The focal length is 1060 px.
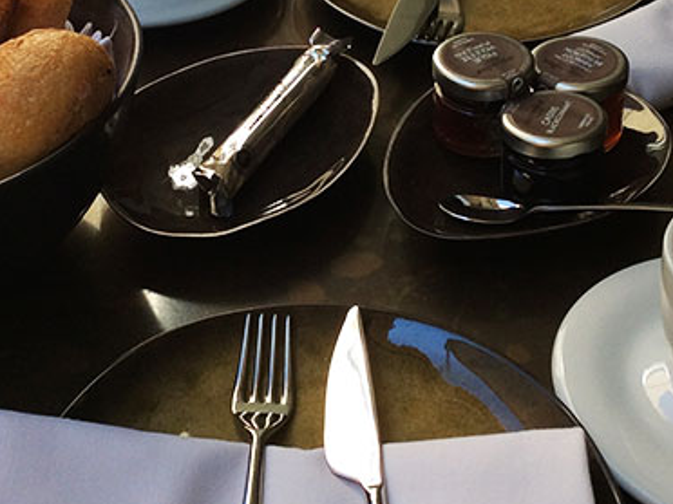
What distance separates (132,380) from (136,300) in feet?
0.32

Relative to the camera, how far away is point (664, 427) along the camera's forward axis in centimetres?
48

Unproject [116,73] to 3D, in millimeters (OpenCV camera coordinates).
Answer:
(-123, -100, 594)

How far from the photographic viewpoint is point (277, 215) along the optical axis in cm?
61

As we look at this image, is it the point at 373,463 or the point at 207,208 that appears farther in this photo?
the point at 207,208

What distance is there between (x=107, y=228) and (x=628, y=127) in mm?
330

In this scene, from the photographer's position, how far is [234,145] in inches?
25.2

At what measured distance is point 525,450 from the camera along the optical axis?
0.44 metres

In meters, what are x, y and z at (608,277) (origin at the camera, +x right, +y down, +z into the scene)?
(0.14, 0.01, 0.56)

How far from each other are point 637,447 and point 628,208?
5.7 inches

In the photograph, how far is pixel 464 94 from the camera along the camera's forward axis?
2.12ft

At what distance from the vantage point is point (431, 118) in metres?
0.69

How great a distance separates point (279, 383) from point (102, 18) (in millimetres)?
267

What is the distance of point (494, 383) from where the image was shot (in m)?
0.48

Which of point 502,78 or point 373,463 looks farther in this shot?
point 502,78

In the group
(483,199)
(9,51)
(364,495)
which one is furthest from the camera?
(483,199)

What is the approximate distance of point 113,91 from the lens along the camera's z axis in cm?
56

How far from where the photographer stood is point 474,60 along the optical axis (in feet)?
2.17

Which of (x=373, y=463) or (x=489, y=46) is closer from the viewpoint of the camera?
(x=373, y=463)

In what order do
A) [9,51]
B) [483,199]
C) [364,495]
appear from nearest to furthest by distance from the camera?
[364,495] < [9,51] < [483,199]

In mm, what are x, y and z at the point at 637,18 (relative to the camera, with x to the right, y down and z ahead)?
(209, -162, 748)

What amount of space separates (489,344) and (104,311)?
21 centimetres

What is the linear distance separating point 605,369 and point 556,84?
8.4 inches
